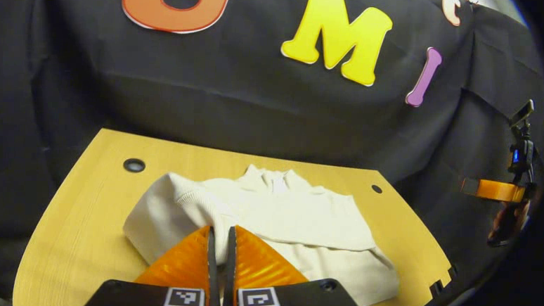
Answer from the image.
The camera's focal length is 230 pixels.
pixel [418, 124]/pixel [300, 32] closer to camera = pixel [300, 32]
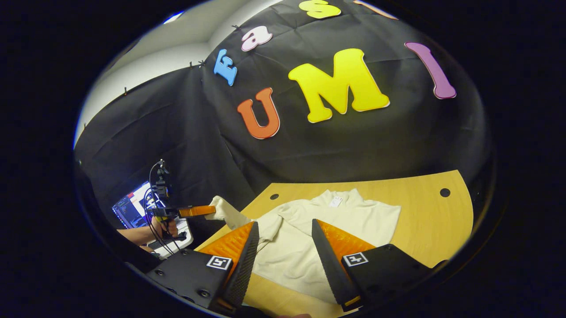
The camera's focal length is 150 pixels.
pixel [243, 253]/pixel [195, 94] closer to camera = pixel [243, 253]
